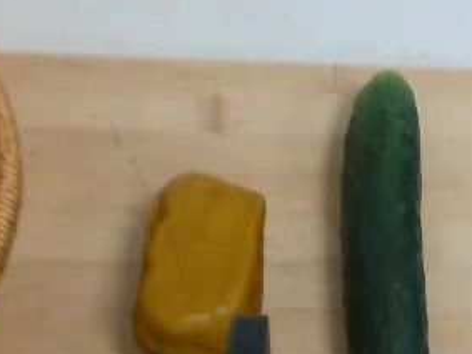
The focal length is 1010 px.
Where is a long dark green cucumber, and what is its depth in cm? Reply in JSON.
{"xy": [384, 298], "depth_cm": 44.6}
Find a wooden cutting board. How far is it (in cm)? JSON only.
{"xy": [110, 127], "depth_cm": 51.1}
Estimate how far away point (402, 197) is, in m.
0.47
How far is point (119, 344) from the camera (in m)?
0.46
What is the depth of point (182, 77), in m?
0.53
